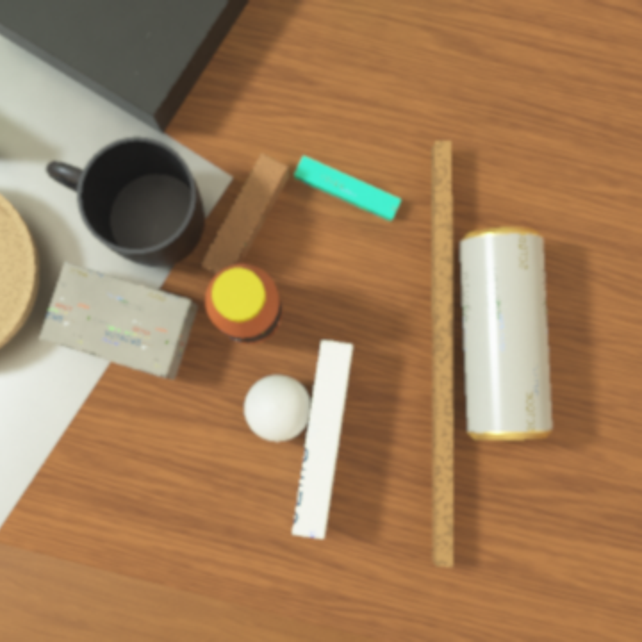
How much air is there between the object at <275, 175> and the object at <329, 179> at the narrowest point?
~0.4 centimetres
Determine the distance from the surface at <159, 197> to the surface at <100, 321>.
~9.9 centimetres
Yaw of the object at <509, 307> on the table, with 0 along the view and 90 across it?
~4°
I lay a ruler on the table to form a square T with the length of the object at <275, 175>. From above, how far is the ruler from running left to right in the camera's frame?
~26°
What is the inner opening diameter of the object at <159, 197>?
~6.8 centimetres
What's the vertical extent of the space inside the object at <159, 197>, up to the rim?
~7.6 centimetres
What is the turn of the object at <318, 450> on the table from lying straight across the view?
~81°
